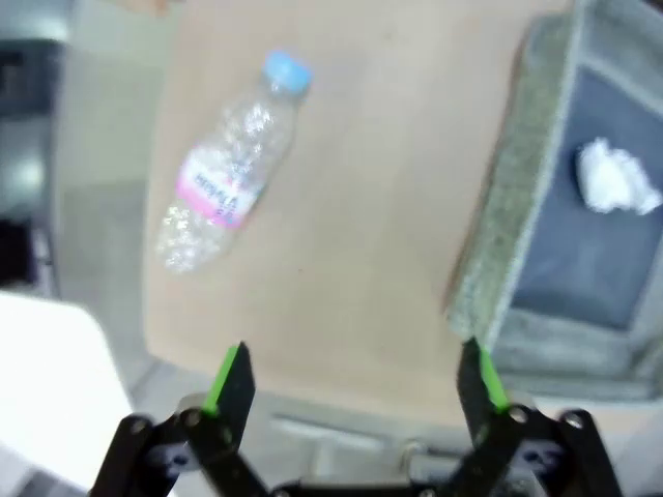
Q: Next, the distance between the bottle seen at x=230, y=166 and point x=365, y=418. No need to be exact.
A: 54 inches or so.
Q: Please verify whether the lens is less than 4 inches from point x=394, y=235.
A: no
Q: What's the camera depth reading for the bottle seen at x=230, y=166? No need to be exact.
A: Close to 9 inches.
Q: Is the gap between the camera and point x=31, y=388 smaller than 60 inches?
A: yes
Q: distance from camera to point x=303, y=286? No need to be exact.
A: Looks like 12 inches.
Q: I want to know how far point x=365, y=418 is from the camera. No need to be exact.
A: 55 inches or so.
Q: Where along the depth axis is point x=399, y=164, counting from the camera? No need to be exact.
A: 11 inches from the camera.
